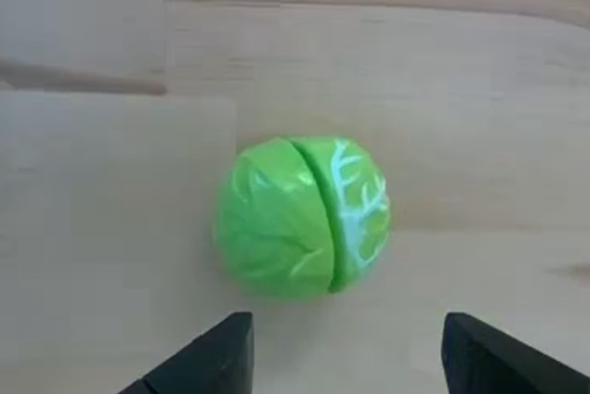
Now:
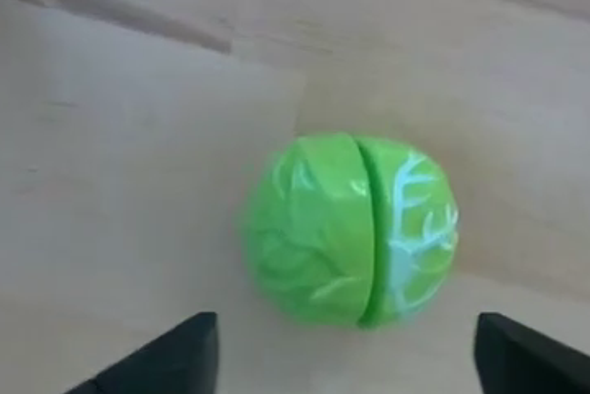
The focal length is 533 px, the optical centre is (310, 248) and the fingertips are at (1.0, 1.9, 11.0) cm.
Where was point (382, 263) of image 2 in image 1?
[338, 233]
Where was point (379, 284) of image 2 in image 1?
[339, 251]
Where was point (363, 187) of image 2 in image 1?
[308, 177]
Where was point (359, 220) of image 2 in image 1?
[312, 203]
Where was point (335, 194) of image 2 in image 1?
[287, 187]
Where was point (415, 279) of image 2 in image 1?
[366, 240]
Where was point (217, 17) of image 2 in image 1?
[148, 68]
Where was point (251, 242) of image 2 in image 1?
[226, 244]
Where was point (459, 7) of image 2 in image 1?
[345, 19]
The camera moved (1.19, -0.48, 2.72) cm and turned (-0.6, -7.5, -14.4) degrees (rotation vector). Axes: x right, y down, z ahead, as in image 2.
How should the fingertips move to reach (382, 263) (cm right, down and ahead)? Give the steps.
Same point in image 1: (338, 233)
Lens distortion: small
Corrected for the turn = (338, 233) rotated by (0.6, 7.5, 14.4) degrees = (412, 244)
Disparity in x = 412 - 382 = 30 px
Pixels from centre = 412 - 310 = 102 px
Depth = (focal length * move right - pixels from centre * move ahead) / disparity = (533 * 1.19 - 102 * 2.72) / 30 = (634.27 - 277.44) / 30 = 356.83 / 30 = 11.9 cm
Right of the camera = (x - centre x) * depth / focal length = (382 - 310) * 11.9 / 533 = 1.6 cm
Down from the camera = (y - centre y) * depth / focal length = (263 - 248) * 11.9 / 533 = 0.3 cm
From the fingertips = (right, down, depth) - fingertips = (1.6, 0.3, 11.9) - (1.0, 1.9, 11.0) = (0.6, -1.6, 0.9) cm
Between the fingers? maybe
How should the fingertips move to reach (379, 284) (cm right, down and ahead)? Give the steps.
Same point in image 1: (339, 251)
Lens distortion: small
Corrected for the turn = (339, 251) rotated by (0.6, 7.5, 14.4) degrees = (408, 262)
Disparity in x = 408 - 379 = 29 px
Pixels from centre = 408 - 310 = 98 px
Depth = (focal length * move right - pixels from centre * move ahead) / disparity = (533 * 1.19 - 98 * 2.72) / 29 = (634.27 - 266.56) / 29 = 367.71 / 29 = 12.7 cm
Right of the camera = (x - centre x) * depth / focal length = (379 - 310) * 12.7 / 533 = 1.6 cm
Down from the camera = (y - centre y) * depth / focal length = (284 - 248) * 12.7 / 533 = 0.9 cm
From the fingertips = (right, down, depth) - fingertips = (1.6, 0.9, 12.7) - (1.0, 1.9, 11.0) = (0.6, -1.0, 1.7) cm
Between the fingers? no
